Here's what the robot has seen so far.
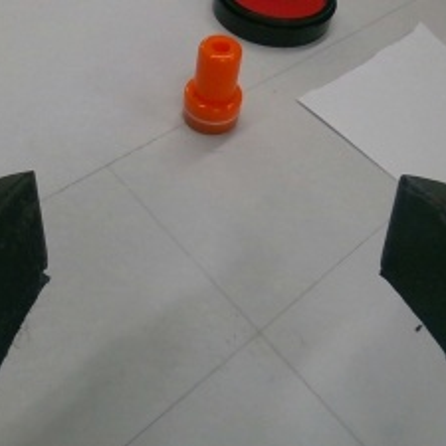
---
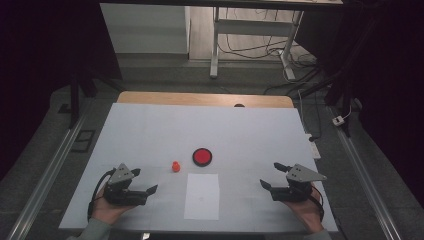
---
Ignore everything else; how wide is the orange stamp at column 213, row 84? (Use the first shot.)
To fit around the orange stamp at column 213, row 84, the fingers should spread 23 millimeters.
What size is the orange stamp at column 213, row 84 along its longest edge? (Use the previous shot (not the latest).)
Based on the photo, the length of the orange stamp at column 213, row 84 is estimated at 39 millimeters.
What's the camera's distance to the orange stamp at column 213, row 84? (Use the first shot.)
Relative to the camera, the orange stamp at column 213, row 84 sits at a depth of 178 millimeters.
